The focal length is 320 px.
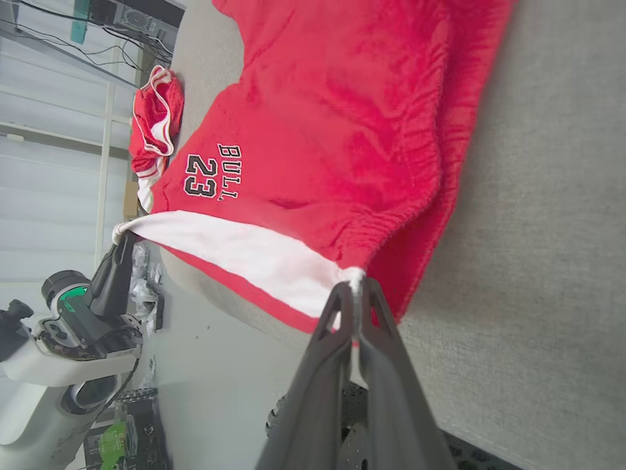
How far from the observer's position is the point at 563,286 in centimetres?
9.7

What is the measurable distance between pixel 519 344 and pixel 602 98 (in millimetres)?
87

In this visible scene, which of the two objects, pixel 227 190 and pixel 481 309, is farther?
pixel 227 190

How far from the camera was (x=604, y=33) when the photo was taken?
0.09 metres

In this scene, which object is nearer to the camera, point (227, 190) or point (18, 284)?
point (227, 190)

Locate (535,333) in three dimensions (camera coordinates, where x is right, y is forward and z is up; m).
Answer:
(0.078, 0.104, -0.035)

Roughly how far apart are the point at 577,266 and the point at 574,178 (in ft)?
0.09

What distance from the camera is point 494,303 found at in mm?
115

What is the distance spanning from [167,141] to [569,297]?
1.598 feet

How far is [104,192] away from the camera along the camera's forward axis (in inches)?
89.46

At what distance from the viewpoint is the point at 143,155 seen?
0.50 meters

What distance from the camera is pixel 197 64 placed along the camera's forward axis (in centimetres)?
40.8

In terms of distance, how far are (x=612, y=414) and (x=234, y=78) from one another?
34.0 cm

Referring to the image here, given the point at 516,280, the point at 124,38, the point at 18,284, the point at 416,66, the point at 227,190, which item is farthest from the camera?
the point at 18,284

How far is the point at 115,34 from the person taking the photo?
3.937 feet

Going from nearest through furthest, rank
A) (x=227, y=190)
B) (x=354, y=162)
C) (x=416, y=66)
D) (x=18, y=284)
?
(x=416, y=66)
(x=354, y=162)
(x=227, y=190)
(x=18, y=284)

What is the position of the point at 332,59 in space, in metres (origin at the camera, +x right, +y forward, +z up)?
(0.010, 0.168, 0.093)

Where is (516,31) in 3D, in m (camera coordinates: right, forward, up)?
(0.077, 0.110, 0.077)

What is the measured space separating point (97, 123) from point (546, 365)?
8.160 feet

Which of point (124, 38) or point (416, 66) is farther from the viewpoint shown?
point (124, 38)

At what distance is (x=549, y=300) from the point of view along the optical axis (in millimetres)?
100

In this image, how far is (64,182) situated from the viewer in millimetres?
2137

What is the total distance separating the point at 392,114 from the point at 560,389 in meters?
0.13
